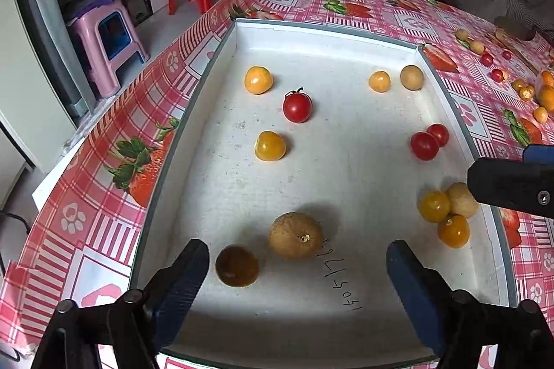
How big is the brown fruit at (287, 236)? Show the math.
Physical span ≈ 2.8 cm
Opposite edges: (268, 238), (323, 233)
Apparent span = √((323 − 268)² + (238 − 233)²) = 55 px
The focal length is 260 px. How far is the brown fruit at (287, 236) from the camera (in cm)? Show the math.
Distance = focal length × physical span / apparent span = 260 × 2.8 / 55 = 13.2 cm
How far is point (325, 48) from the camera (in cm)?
26.4
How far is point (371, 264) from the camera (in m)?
0.144
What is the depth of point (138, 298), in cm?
6.5
